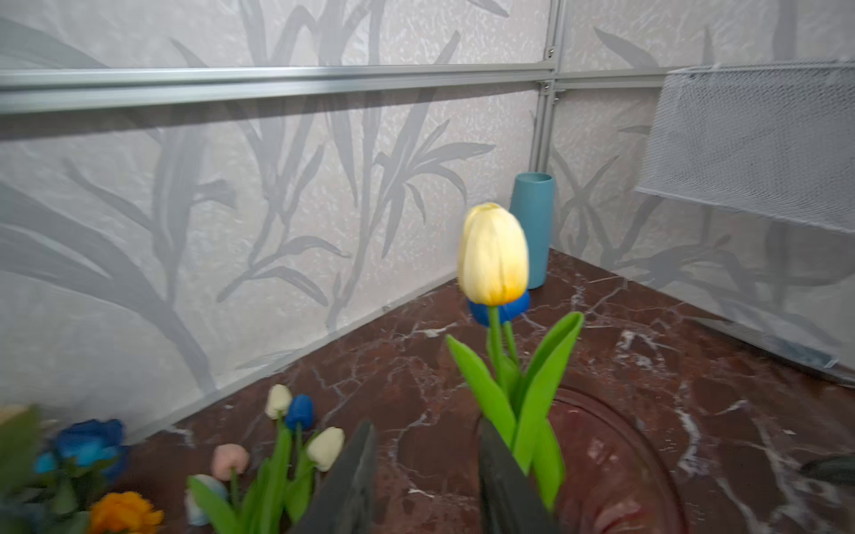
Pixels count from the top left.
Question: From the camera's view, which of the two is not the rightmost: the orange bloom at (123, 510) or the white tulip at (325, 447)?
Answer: the orange bloom

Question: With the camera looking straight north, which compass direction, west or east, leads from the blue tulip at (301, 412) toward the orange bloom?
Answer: west

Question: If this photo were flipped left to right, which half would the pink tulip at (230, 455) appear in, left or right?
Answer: right

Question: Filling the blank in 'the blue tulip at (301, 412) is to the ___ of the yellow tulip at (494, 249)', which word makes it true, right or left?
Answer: left

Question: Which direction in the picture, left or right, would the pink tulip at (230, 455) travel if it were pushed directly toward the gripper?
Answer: right

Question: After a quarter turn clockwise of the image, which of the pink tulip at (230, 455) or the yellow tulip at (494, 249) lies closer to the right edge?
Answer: the yellow tulip

